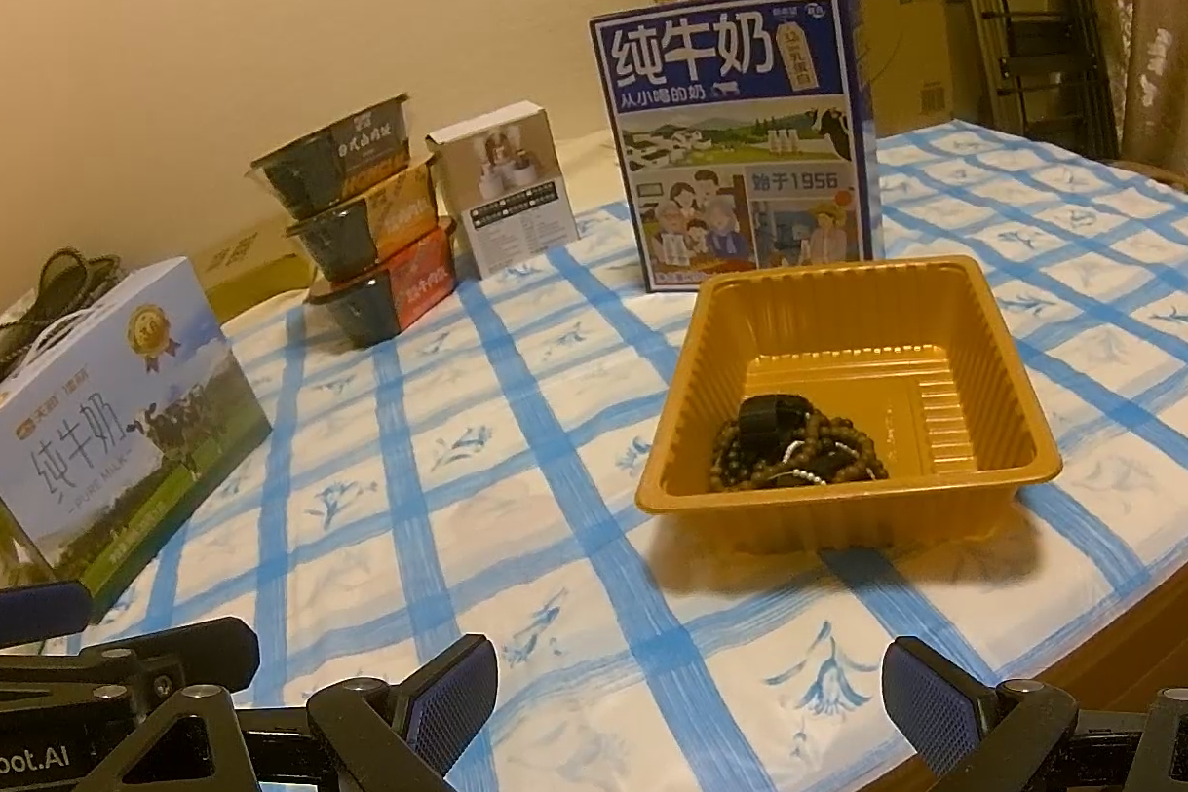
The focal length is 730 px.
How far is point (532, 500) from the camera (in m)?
0.48
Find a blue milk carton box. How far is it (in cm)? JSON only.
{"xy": [738, 103], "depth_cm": 56.3}
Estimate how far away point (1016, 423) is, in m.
0.36
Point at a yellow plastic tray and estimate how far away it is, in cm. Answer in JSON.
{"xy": [905, 350], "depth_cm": 54.0}
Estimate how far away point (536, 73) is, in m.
1.26
